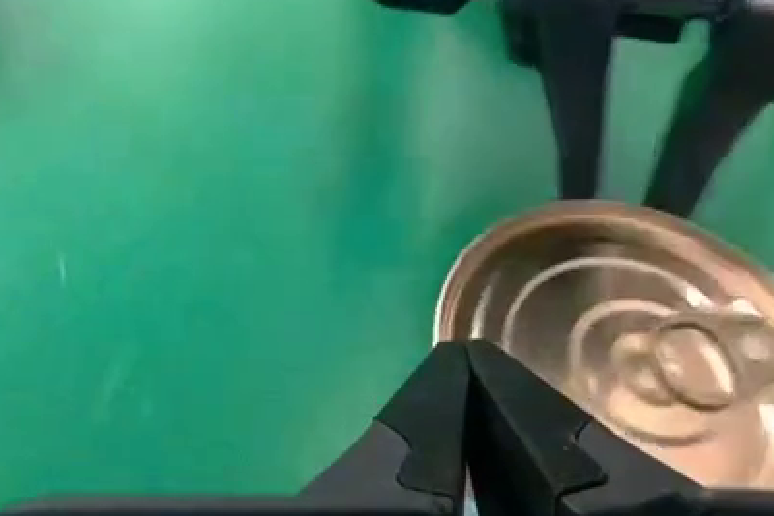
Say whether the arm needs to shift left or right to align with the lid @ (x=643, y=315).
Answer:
right
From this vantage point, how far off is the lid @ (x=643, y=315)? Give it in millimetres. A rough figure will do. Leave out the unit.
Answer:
132
